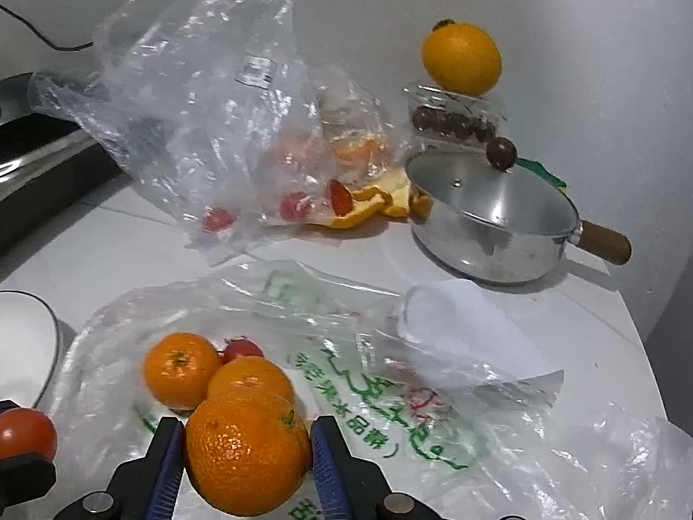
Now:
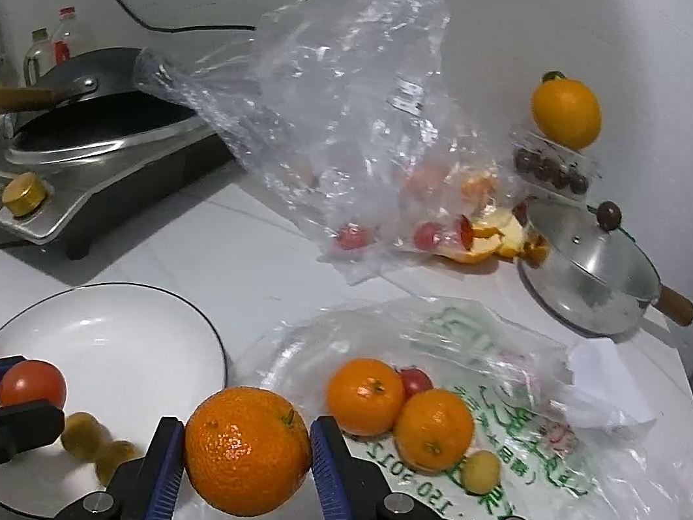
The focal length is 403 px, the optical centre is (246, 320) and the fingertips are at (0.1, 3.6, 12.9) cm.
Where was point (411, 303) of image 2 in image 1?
[230, 273]
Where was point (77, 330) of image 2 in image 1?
out of view
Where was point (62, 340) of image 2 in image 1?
out of view
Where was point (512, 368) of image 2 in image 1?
[340, 327]
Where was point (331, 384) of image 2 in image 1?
[146, 361]
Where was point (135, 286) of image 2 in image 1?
[5, 293]
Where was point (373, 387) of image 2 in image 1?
[175, 360]
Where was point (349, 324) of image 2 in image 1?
[160, 302]
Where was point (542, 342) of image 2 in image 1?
[375, 296]
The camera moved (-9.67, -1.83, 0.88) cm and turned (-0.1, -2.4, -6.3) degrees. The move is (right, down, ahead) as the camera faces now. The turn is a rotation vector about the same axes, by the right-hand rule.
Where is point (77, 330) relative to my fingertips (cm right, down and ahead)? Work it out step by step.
Same point in image 1: out of view, so can't triangulate
Depth by eye: about 27.5 cm
Right of the camera: about -12.3 cm
Down from the camera: about 0.7 cm
Offset = (right, down, depth) - fingertips = (-12.3, 0.7, 27.5) - (0.1, 3.6, 12.9) = (-12.4, -2.9, 14.6) cm
Would closing now pinch that exact spot? no
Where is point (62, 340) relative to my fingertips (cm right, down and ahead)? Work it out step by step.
Same point in image 1: out of view, so can't triangulate
Depth by eye: about 27.0 cm
Right of the camera: about -13.3 cm
Down from the camera: about 1.5 cm
Offset = (right, down, depth) - fingertips = (-13.3, 1.5, 27.0) - (0.1, 3.6, 12.9) = (-13.4, -2.1, 14.1) cm
Would closing now pinch that exact spot? no
